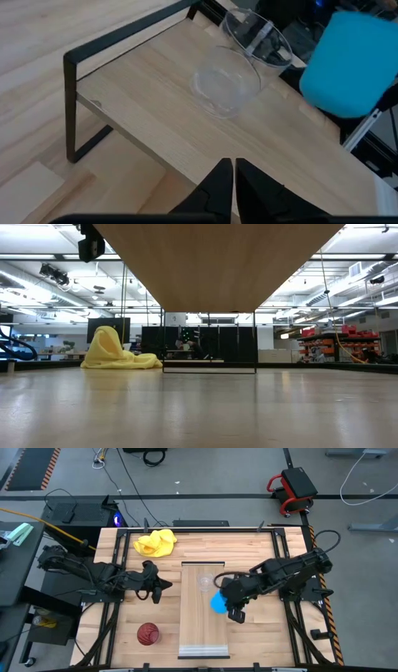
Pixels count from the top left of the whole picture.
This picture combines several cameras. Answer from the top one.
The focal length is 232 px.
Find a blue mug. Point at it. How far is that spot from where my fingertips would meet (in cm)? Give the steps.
Where the fingertips would meet: pixel (234, 171), depth ≈ 11.0 cm
Blue mug: pixel (358, 65), depth ≈ 22.3 cm
Ahead = object depth − fingertip depth = 22.3 − 11.0 = 11.3 cm
Right of the fingertips ≈ 13.1 cm
Down from the fingertips ≈ -8.3 cm
Distance = √(ahead² + right² + down²) = √(11.3² + 13.1² + (-8.3)²) = 19.2 cm
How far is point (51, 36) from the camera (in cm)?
36.5
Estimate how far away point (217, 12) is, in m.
0.650
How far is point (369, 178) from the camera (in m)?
0.336
